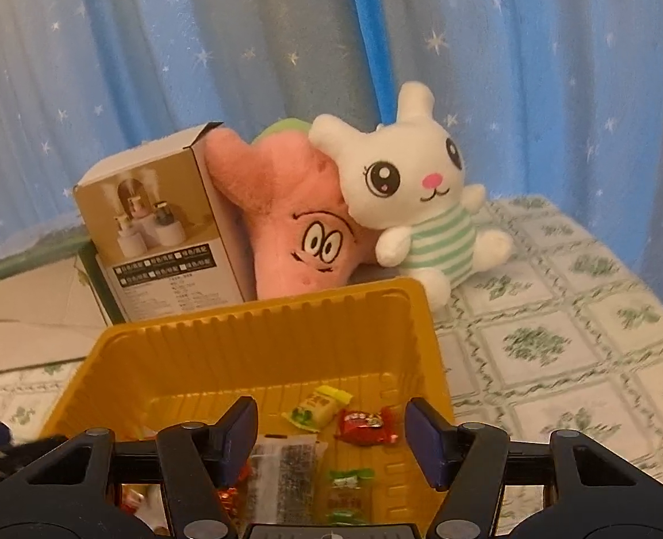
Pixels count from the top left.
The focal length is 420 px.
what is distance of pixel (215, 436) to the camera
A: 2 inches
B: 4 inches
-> B
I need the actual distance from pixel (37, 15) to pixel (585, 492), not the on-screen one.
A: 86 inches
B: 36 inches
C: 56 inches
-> B
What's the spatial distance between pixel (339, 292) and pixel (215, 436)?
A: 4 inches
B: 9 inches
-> B
